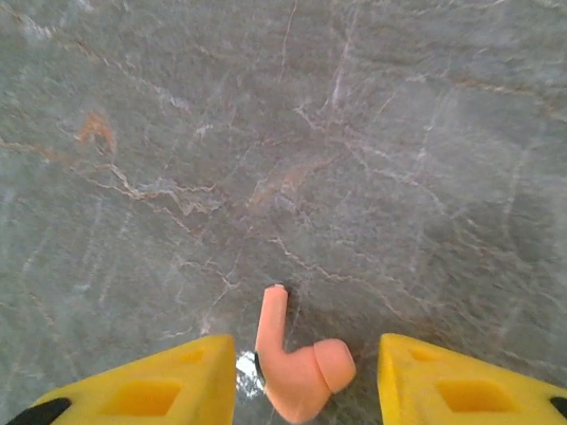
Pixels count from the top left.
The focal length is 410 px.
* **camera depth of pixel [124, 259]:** 13.7cm
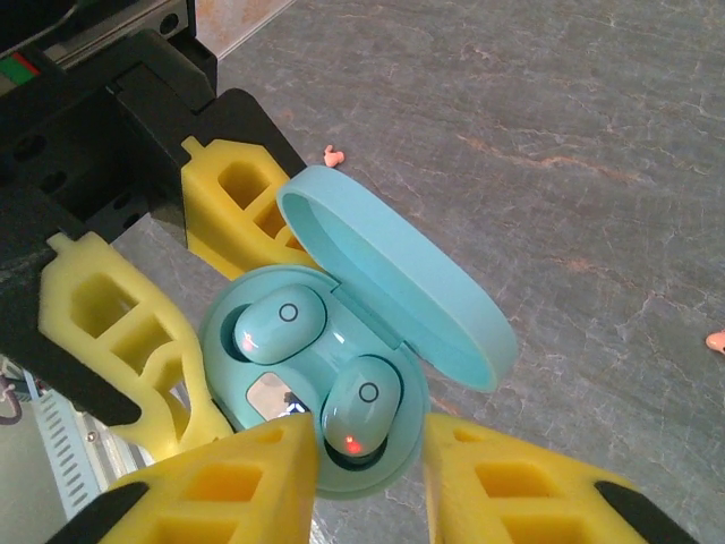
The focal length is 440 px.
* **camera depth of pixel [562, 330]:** 37.3cm
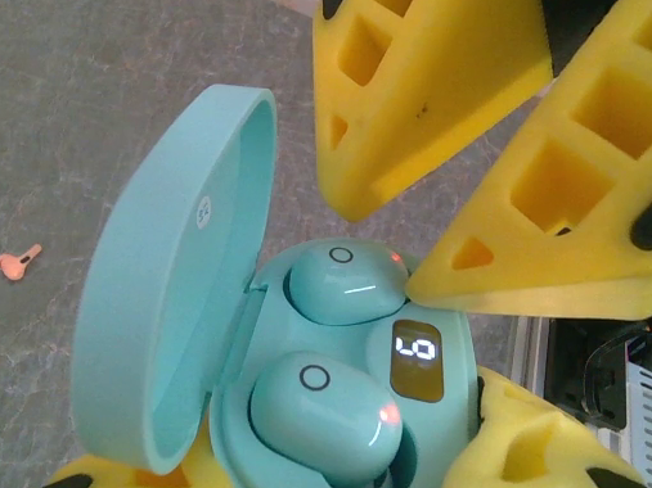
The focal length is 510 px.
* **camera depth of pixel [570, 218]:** 7.4cm
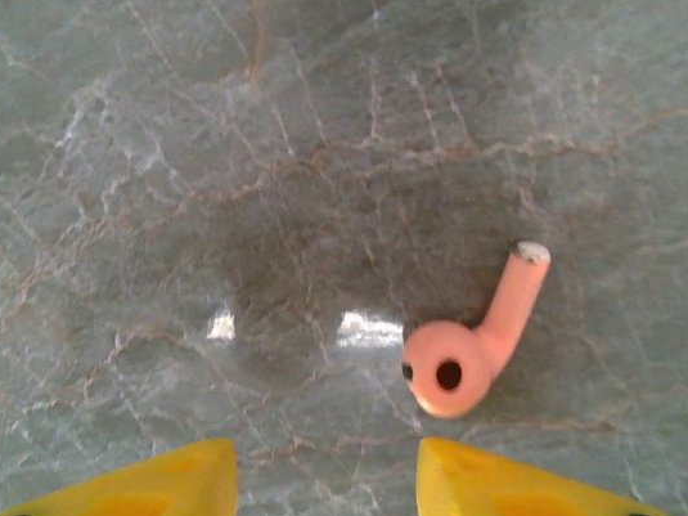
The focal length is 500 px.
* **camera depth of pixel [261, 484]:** 11.6cm
